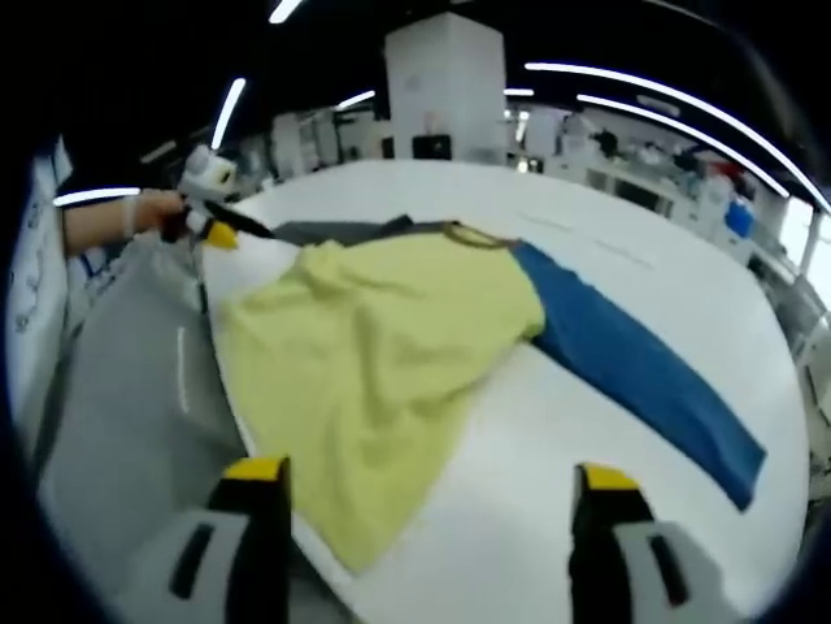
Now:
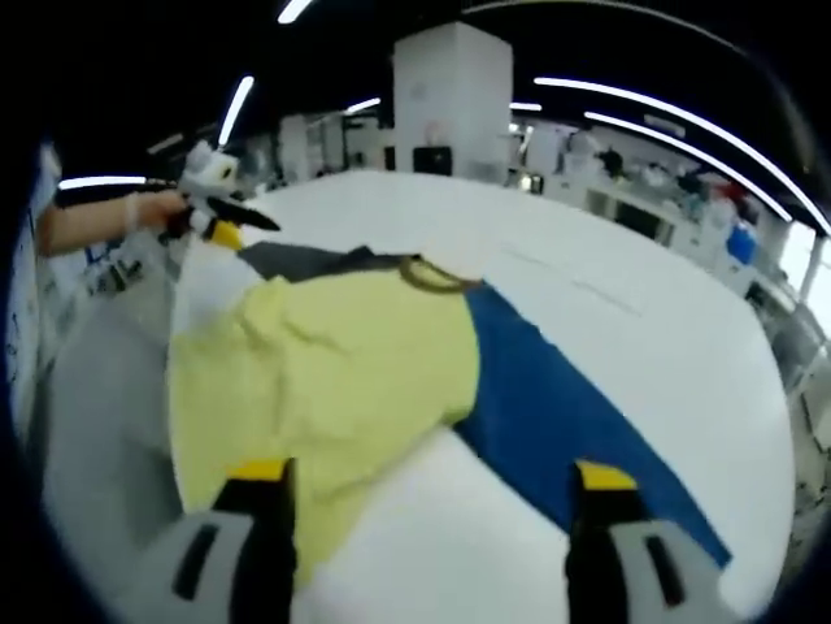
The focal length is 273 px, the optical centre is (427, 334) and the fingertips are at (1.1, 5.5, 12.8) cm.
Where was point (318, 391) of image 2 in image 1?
[403, 323]
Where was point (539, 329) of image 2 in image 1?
[578, 274]
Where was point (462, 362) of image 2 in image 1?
[522, 297]
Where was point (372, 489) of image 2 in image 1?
[477, 393]
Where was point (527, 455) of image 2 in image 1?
[594, 361]
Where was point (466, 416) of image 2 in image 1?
[540, 333]
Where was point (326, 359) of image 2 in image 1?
[398, 301]
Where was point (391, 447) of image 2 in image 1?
[481, 361]
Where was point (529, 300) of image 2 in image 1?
[562, 254]
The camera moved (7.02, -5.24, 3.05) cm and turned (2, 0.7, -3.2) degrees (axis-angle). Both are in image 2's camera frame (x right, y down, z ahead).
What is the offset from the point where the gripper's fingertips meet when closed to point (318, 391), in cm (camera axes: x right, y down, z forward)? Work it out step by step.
Same point in image 1: (403, 323)
Lens distortion: too large to triangulate
Depth: about 22.6 cm
Right of the camera: about -9.7 cm
Down from the camera: about 5.1 cm
From the fingertips = (right, down, depth) - fingertips = (-9.7, 5.1, 22.6) - (1.1, 5.5, 12.8) = (-10.8, -0.4, 9.8) cm
Between the fingers? no
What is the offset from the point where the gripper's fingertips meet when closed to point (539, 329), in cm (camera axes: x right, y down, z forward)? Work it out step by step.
Same point in image 1: (578, 274)
Lens distortion: too large to triangulate
Depth: about 29.2 cm
Right of the camera: about 12.8 cm
Down from the camera: about -0.6 cm
From the fingertips = (right, down, depth) - fingertips = (12.8, -0.6, 29.2) - (1.1, 5.5, 12.8) = (11.7, -6.1, 16.4) cm
Between the fingers? no
